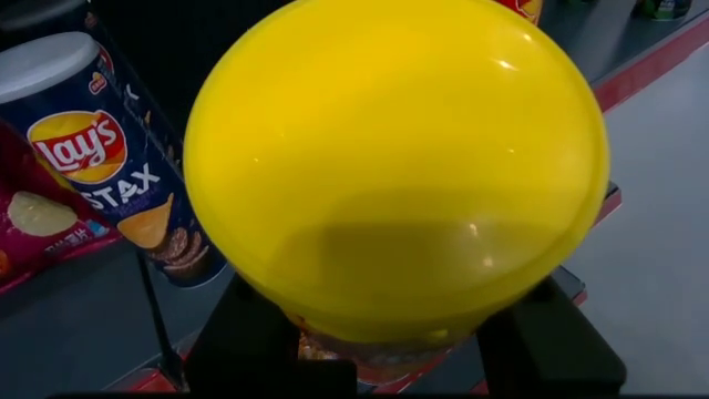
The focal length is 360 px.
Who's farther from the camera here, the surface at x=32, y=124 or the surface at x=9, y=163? surface at x=9, y=163
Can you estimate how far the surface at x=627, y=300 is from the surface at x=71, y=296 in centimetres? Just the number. 145.1
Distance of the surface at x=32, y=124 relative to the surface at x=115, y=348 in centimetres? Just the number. 20.2
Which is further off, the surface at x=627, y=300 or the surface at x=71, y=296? surface at x=627, y=300
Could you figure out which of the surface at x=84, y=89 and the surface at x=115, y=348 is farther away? surface at x=115, y=348
